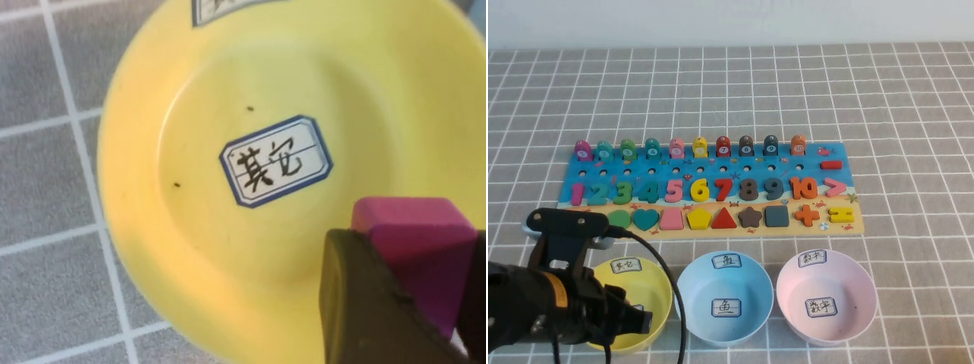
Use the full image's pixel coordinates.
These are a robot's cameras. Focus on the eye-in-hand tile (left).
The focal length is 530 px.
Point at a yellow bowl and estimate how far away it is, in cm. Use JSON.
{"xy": [198, 233], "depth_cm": 18.1}
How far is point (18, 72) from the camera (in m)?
0.18
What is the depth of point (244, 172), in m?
0.18
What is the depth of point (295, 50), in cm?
18.8
